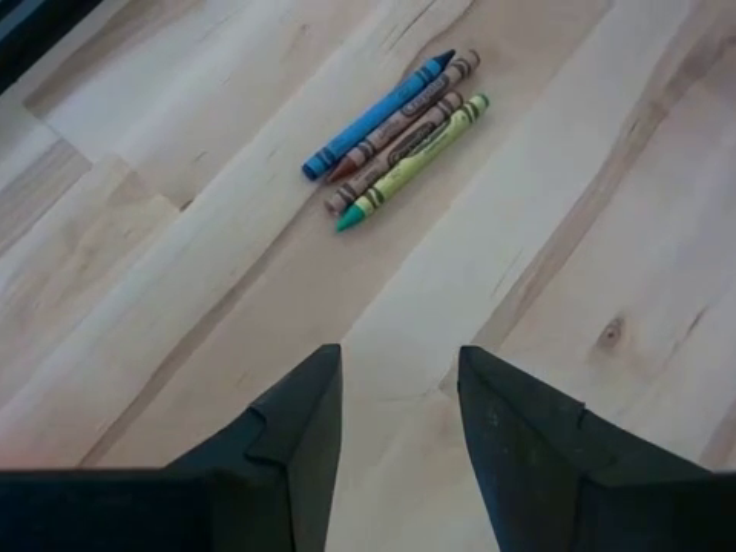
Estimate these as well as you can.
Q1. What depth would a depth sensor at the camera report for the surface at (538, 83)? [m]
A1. That's 0.240 meters.

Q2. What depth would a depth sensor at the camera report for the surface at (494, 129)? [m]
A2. That's 0.234 meters.

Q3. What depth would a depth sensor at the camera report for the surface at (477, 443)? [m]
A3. That's 0.093 meters.

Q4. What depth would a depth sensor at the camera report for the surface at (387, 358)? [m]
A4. That's 0.211 meters.

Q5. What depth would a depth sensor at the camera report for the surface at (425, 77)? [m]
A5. That's 0.227 meters.

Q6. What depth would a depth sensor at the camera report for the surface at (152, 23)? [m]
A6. That's 0.227 meters.

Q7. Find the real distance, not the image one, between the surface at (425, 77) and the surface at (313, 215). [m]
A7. Roughly 0.082 meters.

